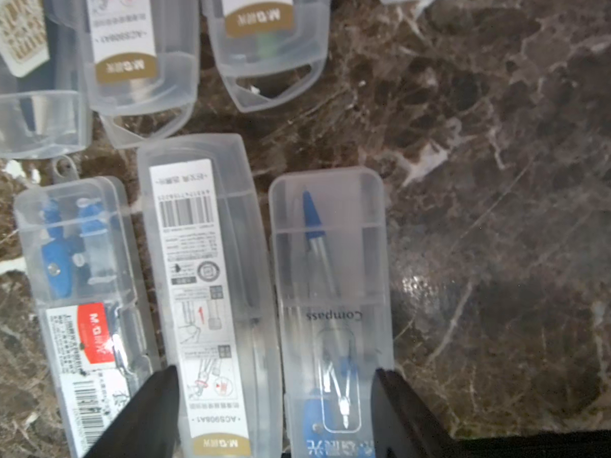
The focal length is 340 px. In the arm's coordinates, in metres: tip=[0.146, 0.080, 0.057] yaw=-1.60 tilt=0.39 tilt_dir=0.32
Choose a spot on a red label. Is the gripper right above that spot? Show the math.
Red label: at (91, 315)
Spot straight below the gripper: (289, 316)
Gap right in the picture ~ -0.080 m
Gap up in the picture ~ -0.002 m
Picture right, in the arm's axes = (cos(yaw), sin(yaw)) = (cos(-1.60), sin(-1.60)) = (-0.029, -1.000)
Picture up, in the arm's axes = (-sin(yaw), cos(yaw)) = (1.000, -0.029)
Move = gap right * picture right + gap up * picture up = -0.080 * (-0.029, -1.000) + (-0.002) * (1.000, -0.029) = (0.000, 0.080) m
Goal = tip + move = (0.146, 0.080) + (0.000, 0.080) = (0.146, 0.160) m
Length of the move = sqrt(0.000**2 + 0.080**2) = 0.080 m
Lined up (within 0.02 m)? 0.080 >= 0.02, so no
